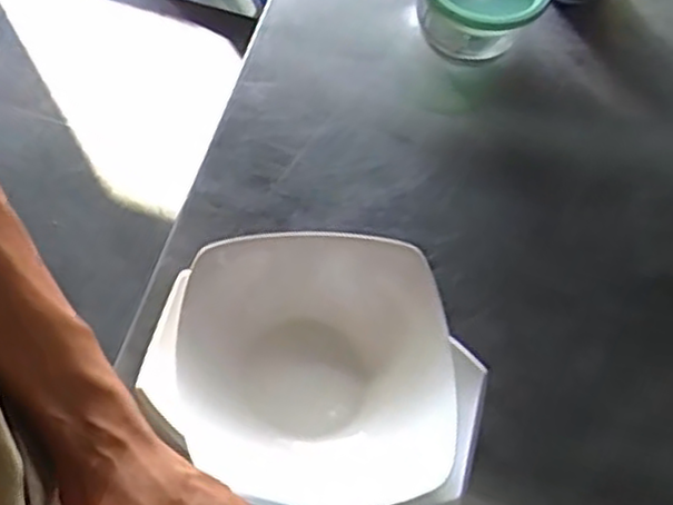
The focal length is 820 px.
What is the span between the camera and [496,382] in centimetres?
62.4

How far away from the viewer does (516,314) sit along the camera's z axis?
2.072 ft

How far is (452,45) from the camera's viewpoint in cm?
67.1

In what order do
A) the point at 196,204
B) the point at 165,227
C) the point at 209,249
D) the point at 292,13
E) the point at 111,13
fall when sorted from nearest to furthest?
the point at 209,249 < the point at 196,204 < the point at 292,13 < the point at 165,227 < the point at 111,13

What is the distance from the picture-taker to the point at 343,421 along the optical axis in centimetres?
54.4

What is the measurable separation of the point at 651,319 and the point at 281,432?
28.0cm

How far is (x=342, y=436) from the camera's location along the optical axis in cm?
53.7

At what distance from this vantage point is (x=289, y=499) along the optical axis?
51.2 centimetres

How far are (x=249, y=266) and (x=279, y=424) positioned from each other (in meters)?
0.104

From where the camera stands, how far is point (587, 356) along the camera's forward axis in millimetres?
629

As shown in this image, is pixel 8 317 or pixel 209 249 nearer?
pixel 8 317

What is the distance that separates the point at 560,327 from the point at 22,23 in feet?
5.074

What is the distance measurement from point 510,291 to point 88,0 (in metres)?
1.381

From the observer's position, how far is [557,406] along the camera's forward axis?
2.046ft

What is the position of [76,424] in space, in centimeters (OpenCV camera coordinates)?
(-12.2, 8.1, 37.5)

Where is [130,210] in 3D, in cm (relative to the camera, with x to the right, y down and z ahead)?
(-38.1, -7.6, 146.6)

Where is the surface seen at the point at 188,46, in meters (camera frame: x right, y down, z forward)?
(-0.319, -0.446, 1.710)

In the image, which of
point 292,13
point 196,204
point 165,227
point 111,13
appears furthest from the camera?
point 111,13

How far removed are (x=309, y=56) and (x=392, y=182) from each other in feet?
0.453

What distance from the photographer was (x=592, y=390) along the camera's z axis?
0.625 m

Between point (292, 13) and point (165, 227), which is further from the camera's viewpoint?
point (165, 227)

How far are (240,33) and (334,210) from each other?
1.158 metres
